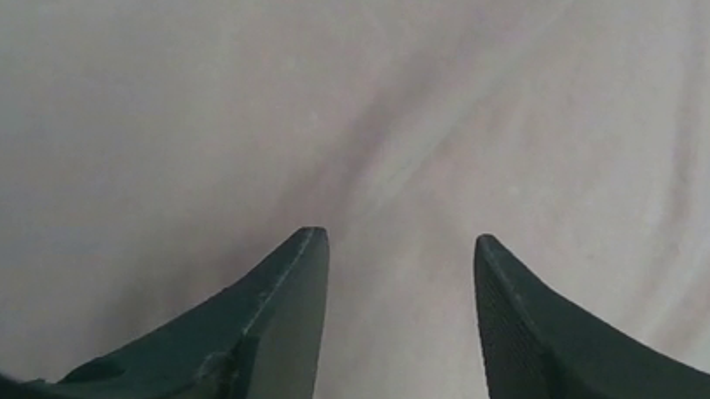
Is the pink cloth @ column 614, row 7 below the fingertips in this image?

no

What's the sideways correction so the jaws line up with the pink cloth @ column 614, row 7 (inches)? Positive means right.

+2.7

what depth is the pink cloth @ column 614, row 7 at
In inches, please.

8.5

